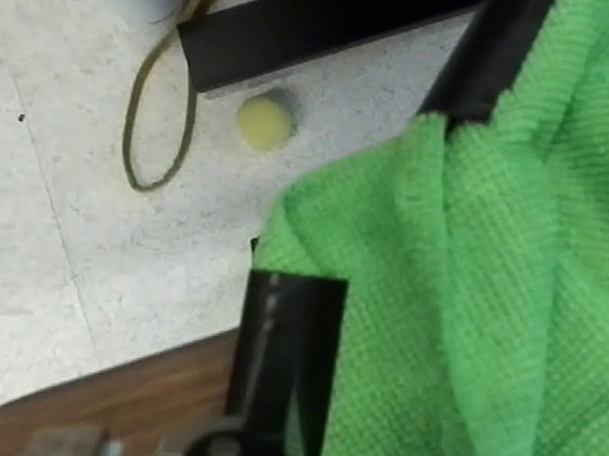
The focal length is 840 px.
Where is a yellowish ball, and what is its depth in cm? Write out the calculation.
Pixel: (266, 121)
Edge pixels: (245, 101), (283, 144)
Size in the image = √((283 − 245)² + (144 − 101)²) = 57 px
Actual size ≈ 5.7 cm
Distance from the camera = focal length × actual size / size in the image = 840 × 5.7 / 57 = 84.0 cm
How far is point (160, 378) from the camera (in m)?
0.18
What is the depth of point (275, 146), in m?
0.85
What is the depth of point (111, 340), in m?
0.88
